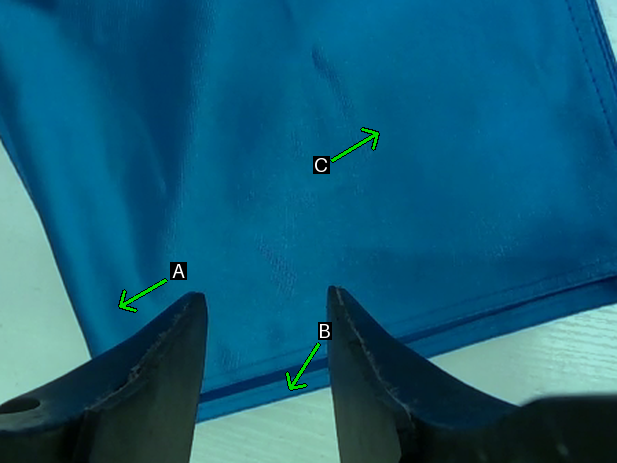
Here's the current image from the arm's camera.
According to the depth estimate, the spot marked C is 215 millimeters from the camera.
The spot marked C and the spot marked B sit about 117 millimeters from each other.
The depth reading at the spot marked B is 242 millimeters.
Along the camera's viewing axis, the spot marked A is 257 millimeters out.
